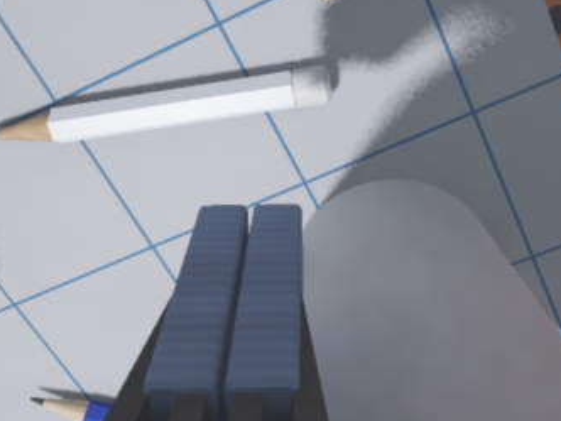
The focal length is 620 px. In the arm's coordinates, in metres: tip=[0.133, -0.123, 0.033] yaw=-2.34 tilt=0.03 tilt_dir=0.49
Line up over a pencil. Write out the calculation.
Pencil: pixel (174, 107)
Where the gripper would land: (280, 107)
Gap right in the picture ~ -0.025 m
Gap up in the picture ~ 0.004 m
Picture right, in the arm's axes = (cos(yaw), sin(yaw)) = (cos(-2.34), sin(-2.34)) = (-0.696, -0.718)
Picture up, in the arm's axes = (-sin(yaw), cos(yaw)) = (0.718, -0.696)
Move = gap right * picture right + gap up * picture up = -0.025 * (-0.696, -0.718) + 0.004 * (0.718, -0.696) = (0.020, 0.015) m
Goal = tip + move = (0.133, -0.123) + (0.020, 0.015) = (0.153, -0.108) m
Length of the move = sqrt(0.020**2 + 0.015**2) = 0.025 m
Lined up to begin with (within 0.02 m)? 0.025 >= 0.02, so no
